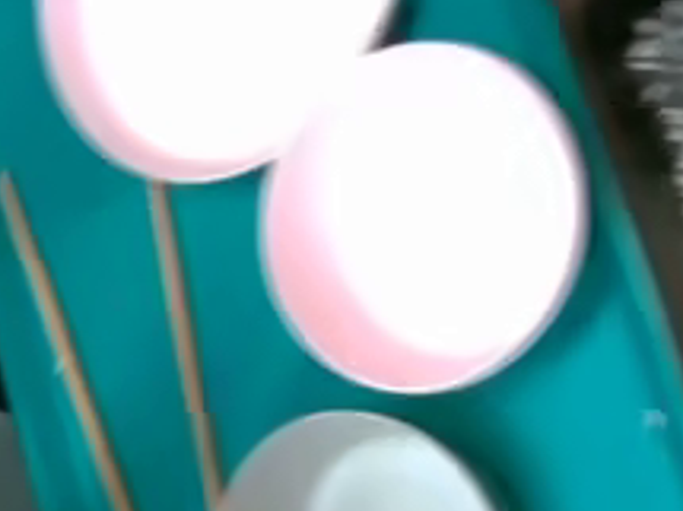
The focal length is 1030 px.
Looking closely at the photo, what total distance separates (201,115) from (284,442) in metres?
0.15

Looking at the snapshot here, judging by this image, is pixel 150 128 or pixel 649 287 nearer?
pixel 649 287

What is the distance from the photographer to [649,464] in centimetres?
35.4

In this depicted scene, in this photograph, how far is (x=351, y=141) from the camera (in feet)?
1.28

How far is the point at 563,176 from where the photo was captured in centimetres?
34.5

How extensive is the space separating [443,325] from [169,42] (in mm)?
186

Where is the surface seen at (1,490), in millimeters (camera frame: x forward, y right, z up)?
(474, -156, -109)

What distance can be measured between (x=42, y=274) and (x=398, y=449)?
0.20 meters

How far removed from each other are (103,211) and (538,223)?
22.1cm

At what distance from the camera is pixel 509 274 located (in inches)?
14.44

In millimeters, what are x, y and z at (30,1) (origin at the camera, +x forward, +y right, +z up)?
(520, -149, 121)

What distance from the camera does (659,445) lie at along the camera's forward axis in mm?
353

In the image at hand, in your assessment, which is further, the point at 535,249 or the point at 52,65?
the point at 52,65

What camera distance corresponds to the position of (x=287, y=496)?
0.40 meters

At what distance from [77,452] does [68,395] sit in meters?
0.03

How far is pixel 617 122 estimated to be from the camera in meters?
0.37

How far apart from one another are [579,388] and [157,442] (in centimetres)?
19.9

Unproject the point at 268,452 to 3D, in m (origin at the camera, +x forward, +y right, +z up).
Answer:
(0.383, -0.027, -0.074)

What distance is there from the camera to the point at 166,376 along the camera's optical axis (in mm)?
465

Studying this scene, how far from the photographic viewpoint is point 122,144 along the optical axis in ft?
1.53
